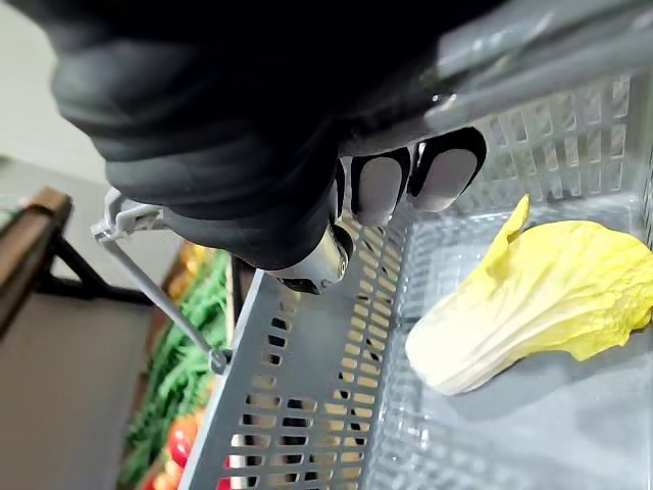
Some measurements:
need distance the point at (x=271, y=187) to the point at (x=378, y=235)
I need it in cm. approx 29 centimeters
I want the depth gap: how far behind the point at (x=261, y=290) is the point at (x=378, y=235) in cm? About 9 centimeters.
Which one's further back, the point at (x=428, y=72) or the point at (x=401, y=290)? Probably the point at (x=401, y=290).
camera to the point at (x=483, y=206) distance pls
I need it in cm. The camera is 32 centimeters from the point at (x=483, y=206).
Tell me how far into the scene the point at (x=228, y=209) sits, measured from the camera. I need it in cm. Around 6 centimeters.
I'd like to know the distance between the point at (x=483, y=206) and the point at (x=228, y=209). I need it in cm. Around 32 centimeters.
